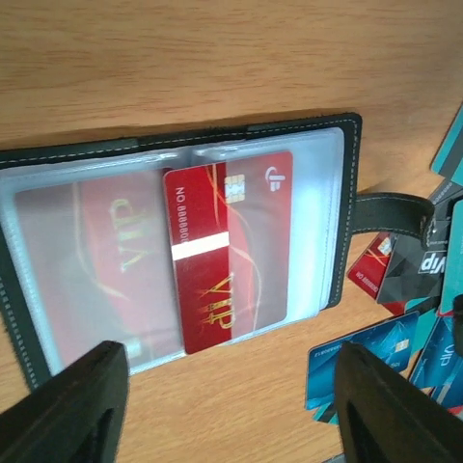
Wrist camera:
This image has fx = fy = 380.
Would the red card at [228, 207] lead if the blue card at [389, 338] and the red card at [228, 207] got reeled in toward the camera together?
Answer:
yes
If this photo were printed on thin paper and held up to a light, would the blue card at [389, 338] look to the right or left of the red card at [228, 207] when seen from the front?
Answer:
right
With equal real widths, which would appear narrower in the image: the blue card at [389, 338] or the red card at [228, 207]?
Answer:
the blue card
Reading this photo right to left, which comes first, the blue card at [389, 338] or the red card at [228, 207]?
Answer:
the blue card
